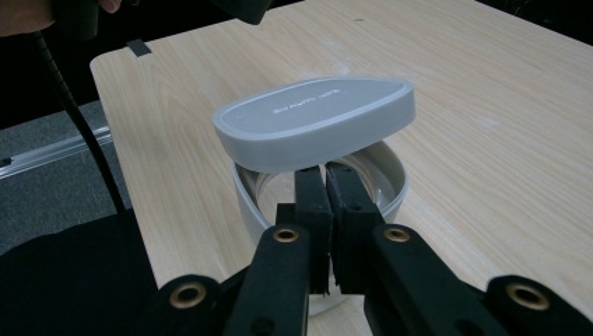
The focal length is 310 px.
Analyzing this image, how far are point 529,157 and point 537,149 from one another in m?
0.017

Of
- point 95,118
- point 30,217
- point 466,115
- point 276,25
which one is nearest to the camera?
point 466,115

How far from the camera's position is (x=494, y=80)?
36.4cm

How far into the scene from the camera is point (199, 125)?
317mm

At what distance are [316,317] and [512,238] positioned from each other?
0.523 ft

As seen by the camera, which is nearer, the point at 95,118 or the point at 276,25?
the point at 276,25

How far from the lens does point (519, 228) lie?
0.764ft

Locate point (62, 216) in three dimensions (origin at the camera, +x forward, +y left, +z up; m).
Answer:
(0.968, 0.750, -0.157)

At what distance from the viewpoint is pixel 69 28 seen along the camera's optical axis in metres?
0.208

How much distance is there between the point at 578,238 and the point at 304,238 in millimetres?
265

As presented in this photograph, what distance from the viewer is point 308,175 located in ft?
0.313

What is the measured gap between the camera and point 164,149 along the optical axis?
296mm

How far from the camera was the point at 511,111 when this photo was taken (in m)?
0.326

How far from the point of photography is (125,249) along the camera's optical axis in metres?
0.294

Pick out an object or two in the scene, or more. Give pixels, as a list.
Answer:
- clear container (390,184)

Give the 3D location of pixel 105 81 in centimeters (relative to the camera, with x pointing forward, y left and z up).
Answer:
(37.3, 23.5, 10.6)

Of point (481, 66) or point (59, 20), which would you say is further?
point (481, 66)

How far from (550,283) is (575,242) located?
0.151ft
